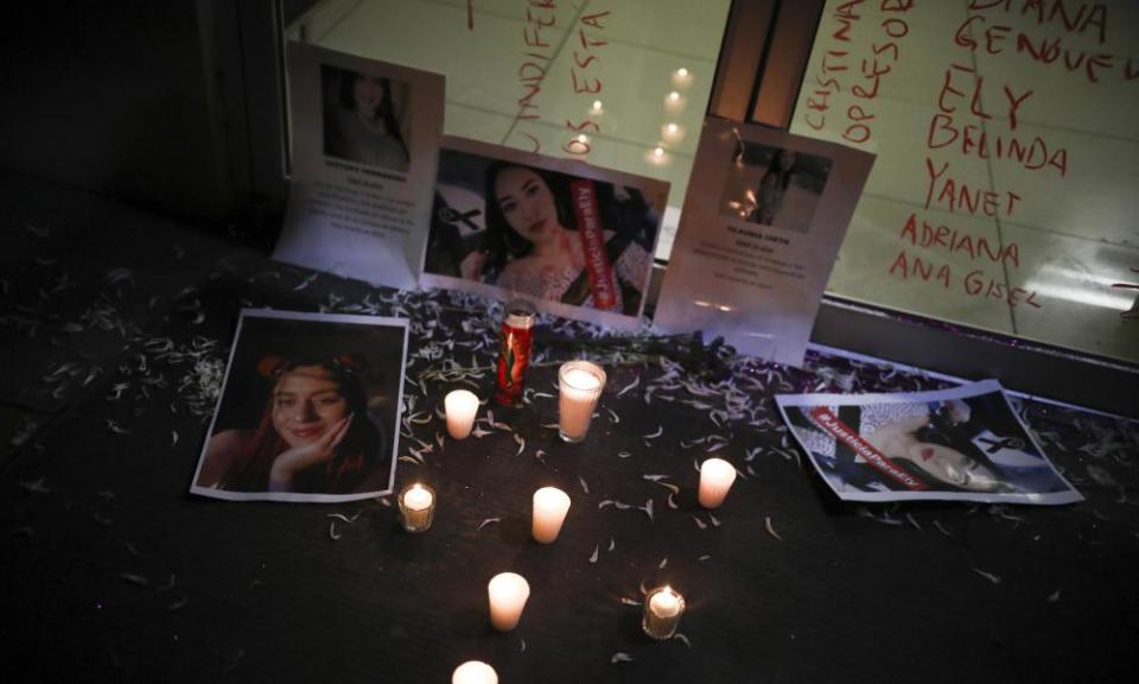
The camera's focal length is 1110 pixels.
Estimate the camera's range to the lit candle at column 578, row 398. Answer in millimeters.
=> approx. 1092 mm
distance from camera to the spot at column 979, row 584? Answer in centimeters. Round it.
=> approx. 105 cm
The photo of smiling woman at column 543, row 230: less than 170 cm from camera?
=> yes
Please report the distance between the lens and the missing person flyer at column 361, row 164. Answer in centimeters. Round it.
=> approx. 125 cm
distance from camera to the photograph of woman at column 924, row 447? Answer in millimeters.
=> approx. 1179 mm
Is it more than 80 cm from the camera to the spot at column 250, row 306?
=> yes
